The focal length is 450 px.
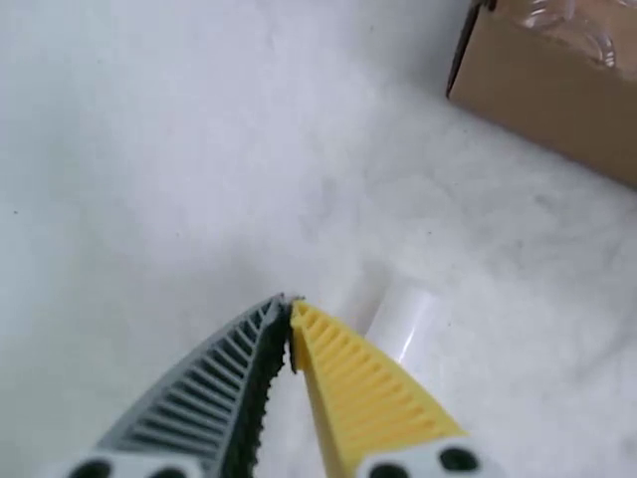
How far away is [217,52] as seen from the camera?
0.642 feet

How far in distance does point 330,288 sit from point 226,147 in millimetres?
73

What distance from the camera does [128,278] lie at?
0.19 m

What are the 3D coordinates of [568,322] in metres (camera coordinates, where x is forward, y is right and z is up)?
(0.151, 0.084, -0.027)

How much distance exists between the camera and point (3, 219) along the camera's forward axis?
0.673 ft

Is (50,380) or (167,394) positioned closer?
(167,394)

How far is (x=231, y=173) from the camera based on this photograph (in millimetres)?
185

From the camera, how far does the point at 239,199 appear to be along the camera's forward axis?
18.3cm

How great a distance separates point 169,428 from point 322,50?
154mm

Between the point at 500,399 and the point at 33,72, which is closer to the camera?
the point at 500,399

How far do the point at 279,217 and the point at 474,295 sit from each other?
7.8cm

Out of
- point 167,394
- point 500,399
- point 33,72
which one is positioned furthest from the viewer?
point 33,72

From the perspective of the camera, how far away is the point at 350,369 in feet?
0.34

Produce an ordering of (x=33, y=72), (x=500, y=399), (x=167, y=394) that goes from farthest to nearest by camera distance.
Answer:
(x=33, y=72)
(x=500, y=399)
(x=167, y=394)

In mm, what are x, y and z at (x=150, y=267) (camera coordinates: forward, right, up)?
(187, -70, -10)

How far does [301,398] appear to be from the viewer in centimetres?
16.1

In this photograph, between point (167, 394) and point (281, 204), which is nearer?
point (167, 394)

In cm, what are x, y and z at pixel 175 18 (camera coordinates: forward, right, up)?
(20.2, -6.4, 10.0)

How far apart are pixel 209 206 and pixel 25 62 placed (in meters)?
0.13

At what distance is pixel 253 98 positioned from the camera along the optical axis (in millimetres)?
188

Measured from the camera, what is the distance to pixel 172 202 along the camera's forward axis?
0.617 ft

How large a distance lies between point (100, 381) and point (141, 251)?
5.5 centimetres

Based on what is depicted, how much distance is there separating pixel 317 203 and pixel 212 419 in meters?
0.10
